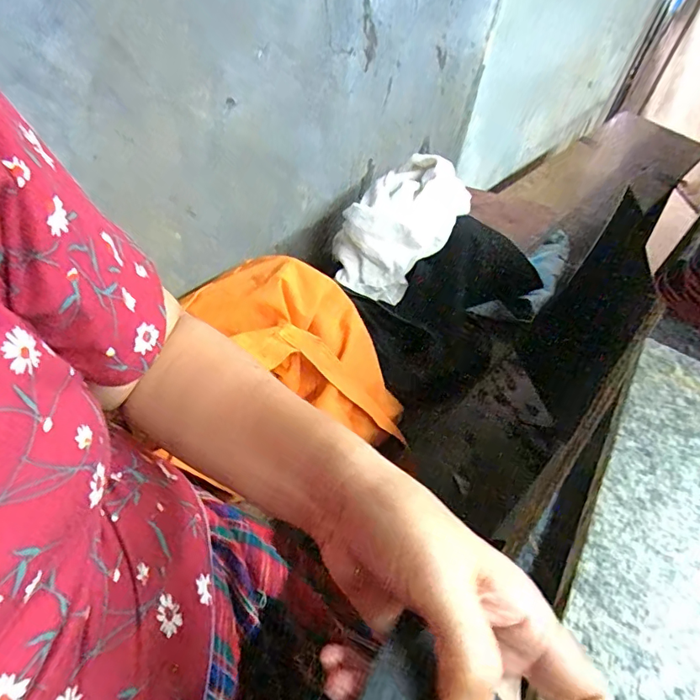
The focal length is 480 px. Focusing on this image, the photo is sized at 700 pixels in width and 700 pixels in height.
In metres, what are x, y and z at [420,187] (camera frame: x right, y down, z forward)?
(0.103, -0.238, 0.706)

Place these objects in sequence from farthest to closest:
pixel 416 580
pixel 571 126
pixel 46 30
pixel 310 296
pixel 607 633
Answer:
1. pixel 571 126
2. pixel 310 296
3. pixel 46 30
4. pixel 607 633
5. pixel 416 580

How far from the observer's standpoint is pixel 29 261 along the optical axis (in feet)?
0.654

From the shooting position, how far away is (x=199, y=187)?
0.588m

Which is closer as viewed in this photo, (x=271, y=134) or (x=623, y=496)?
(x=623, y=496)

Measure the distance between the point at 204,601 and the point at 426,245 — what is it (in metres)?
0.517

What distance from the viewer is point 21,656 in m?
0.207

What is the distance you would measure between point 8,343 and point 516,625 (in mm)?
228

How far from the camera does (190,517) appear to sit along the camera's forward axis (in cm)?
33.9

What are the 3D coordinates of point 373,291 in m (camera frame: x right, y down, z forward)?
(0.033, -0.084, 0.692)

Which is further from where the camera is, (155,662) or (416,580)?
(155,662)

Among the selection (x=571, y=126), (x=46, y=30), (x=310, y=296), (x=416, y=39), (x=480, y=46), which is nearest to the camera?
(x=46, y=30)

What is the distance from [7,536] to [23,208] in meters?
0.129

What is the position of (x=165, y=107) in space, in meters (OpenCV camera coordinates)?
(-0.190, -0.250, 0.498)

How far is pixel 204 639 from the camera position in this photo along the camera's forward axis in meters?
0.296

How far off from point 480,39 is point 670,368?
0.845m

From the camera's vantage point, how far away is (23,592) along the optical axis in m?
0.196

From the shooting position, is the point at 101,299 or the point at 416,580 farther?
the point at 101,299

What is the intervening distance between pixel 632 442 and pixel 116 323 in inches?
11.90

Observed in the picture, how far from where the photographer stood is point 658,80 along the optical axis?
196.2cm

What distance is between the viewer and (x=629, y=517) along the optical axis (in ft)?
0.862

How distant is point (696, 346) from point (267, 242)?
0.558 metres

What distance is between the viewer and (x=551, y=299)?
28.48 inches
